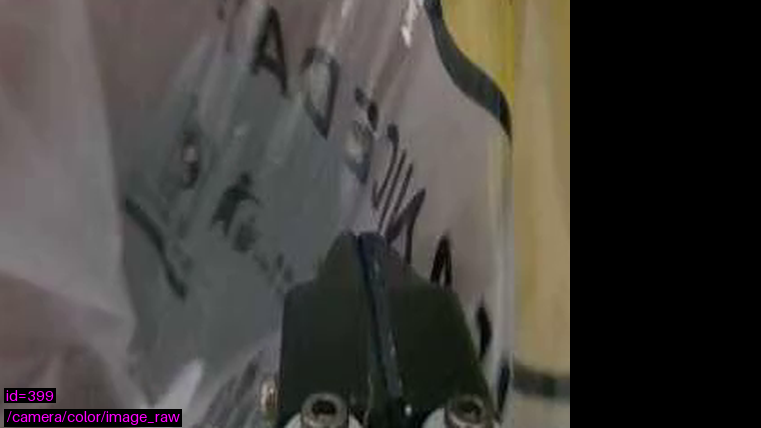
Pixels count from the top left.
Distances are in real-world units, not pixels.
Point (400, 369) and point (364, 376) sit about 6 mm from each other.
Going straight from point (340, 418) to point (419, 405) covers 15 mm.
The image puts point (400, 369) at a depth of 100 mm.
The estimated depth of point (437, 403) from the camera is 93 mm.
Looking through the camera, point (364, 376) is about 100 mm away.
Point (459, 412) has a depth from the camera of 87 mm.
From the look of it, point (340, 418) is 86 mm from the camera.
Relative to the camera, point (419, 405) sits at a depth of 93 mm.
